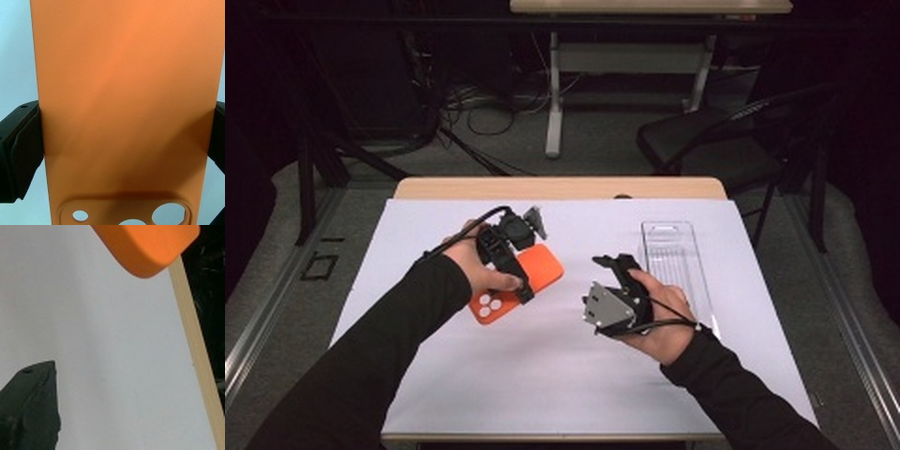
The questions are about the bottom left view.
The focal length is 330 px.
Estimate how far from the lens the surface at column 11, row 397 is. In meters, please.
0.076m
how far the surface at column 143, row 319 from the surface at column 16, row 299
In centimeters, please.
16.0cm
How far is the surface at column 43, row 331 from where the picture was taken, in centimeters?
26.1cm
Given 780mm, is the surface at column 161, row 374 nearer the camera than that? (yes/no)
yes
